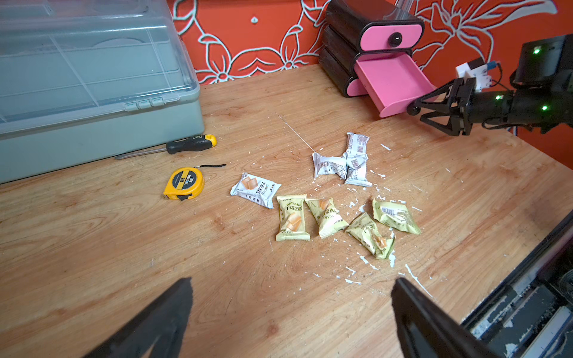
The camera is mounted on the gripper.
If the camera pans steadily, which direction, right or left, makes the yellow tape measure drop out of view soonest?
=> right
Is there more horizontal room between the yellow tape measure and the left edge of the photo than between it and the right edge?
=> no
